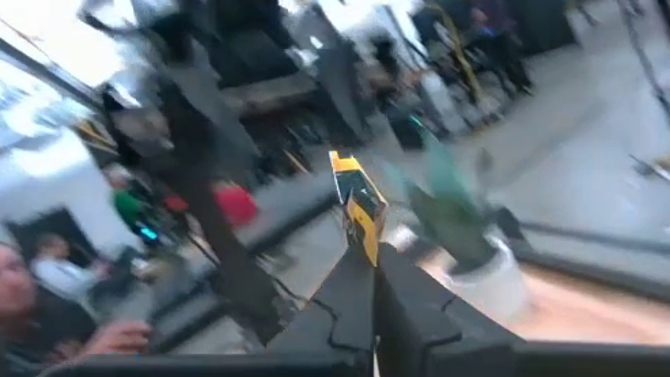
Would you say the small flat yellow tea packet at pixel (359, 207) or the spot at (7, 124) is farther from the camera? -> The spot at (7, 124)
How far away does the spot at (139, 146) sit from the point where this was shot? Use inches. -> 10.3 inches
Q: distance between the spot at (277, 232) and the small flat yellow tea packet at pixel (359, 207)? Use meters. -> 0.963 meters
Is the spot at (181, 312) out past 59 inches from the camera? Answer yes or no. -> No
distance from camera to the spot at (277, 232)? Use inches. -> 42.2 inches
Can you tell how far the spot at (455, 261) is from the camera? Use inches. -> 23.3 inches
